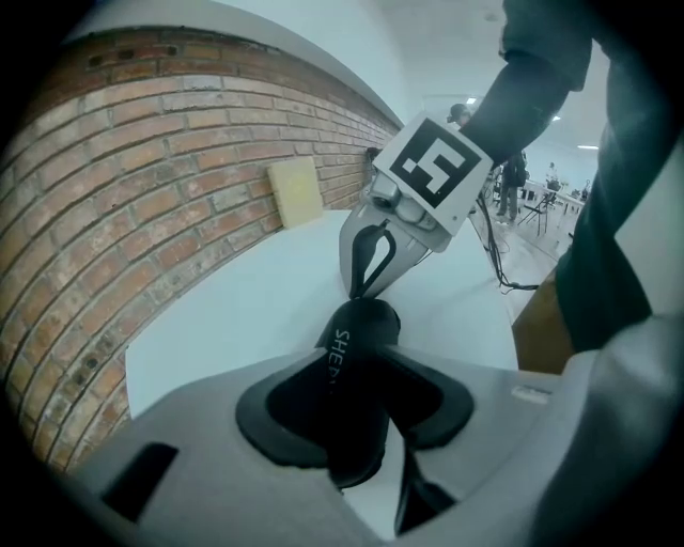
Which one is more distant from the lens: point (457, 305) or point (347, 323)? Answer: point (457, 305)
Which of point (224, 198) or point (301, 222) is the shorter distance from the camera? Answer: point (224, 198)
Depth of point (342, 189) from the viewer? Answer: 86.5 cm
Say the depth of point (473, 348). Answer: 14.6 cm
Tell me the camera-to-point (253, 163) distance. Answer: 39.9 cm
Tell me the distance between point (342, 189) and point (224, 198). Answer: 65.3 cm
